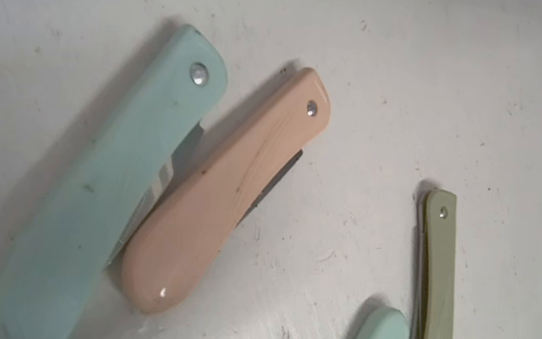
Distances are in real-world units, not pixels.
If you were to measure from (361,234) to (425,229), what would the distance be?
1.76 inches

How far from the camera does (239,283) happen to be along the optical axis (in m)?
0.15

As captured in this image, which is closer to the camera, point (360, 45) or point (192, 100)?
point (192, 100)

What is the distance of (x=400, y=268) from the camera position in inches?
8.18

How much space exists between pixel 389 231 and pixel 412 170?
0.114ft

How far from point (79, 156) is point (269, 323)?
3.35 inches

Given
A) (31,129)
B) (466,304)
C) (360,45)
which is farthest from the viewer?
(466,304)

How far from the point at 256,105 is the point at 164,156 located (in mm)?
45

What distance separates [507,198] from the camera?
0.28 meters

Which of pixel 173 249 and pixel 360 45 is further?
pixel 360 45

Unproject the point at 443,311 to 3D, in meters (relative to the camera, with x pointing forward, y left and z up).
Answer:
(0.214, -0.085, -0.066)

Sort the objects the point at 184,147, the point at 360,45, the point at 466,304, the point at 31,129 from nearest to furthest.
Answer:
the point at 31,129, the point at 184,147, the point at 360,45, the point at 466,304

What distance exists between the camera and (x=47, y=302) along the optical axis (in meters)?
0.11

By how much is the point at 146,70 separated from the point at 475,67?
8.45 inches

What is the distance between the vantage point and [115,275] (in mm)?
123

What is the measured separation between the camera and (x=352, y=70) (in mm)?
199

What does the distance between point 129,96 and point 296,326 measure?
0.325ft

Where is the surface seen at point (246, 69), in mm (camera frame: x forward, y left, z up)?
(162, 9, 33)

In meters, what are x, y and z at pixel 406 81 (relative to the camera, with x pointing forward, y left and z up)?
(0.224, -0.068, 0.041)

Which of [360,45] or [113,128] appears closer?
[113,128]

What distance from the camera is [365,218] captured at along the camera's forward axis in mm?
196

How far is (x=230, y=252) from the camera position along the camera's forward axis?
149mm

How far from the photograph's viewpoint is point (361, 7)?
20.7 cm
